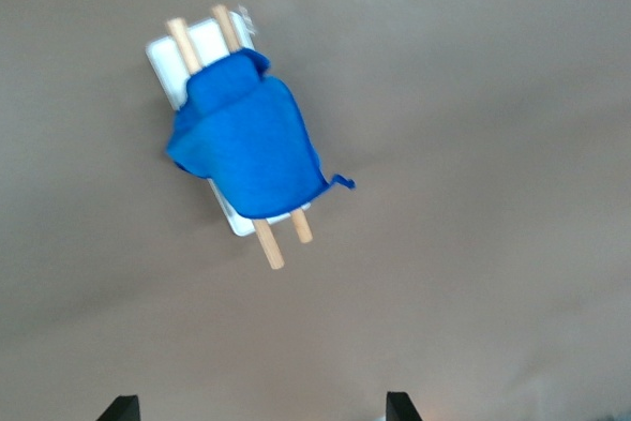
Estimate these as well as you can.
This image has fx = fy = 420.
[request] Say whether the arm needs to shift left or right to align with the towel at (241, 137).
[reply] left
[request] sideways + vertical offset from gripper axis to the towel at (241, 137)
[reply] left: 1.3 in and up: 5.4 in
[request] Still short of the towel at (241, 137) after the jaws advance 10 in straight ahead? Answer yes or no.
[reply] no
